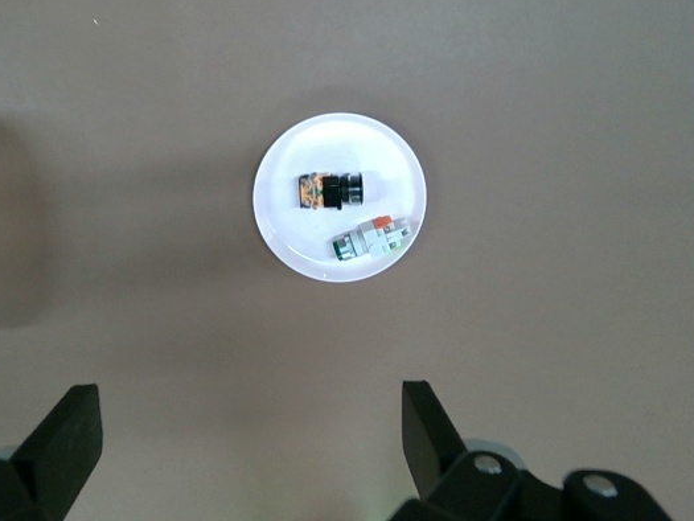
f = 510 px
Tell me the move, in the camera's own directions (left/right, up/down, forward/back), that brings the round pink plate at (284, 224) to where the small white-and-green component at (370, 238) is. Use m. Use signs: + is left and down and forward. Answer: (-0.092, 0.015, -0.024)
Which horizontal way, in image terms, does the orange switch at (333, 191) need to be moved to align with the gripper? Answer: left
